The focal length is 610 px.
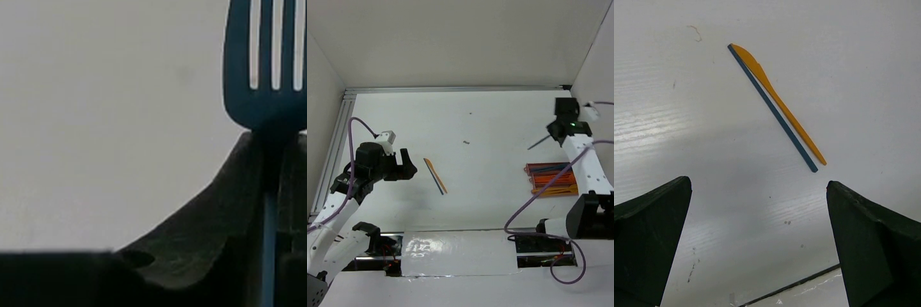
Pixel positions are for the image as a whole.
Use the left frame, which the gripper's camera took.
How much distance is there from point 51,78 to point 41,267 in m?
0.39

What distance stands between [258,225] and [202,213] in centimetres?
1.0

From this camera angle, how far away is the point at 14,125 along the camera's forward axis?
1.449 ft

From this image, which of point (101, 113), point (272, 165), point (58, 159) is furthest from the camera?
point (58, 159)

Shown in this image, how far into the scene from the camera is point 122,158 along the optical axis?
0.40 meters

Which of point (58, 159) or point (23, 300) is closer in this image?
point (23, 300)

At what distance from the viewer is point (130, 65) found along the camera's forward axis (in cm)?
38.3

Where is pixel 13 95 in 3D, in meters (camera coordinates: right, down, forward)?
(-0.091, -0.041, 0.436)

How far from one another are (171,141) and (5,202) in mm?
143

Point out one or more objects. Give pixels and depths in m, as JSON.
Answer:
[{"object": "blue fork", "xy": [276, 110], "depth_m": 0.135}]

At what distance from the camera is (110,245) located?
420 mm

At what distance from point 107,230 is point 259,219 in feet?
1.09

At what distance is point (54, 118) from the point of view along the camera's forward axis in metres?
0.42

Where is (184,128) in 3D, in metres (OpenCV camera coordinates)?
(0.019, -0.015, 0.372)

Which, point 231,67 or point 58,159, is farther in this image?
point 58,159

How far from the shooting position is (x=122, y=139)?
0.40 m

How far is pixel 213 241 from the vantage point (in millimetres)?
84

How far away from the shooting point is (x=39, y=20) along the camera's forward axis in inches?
16.24
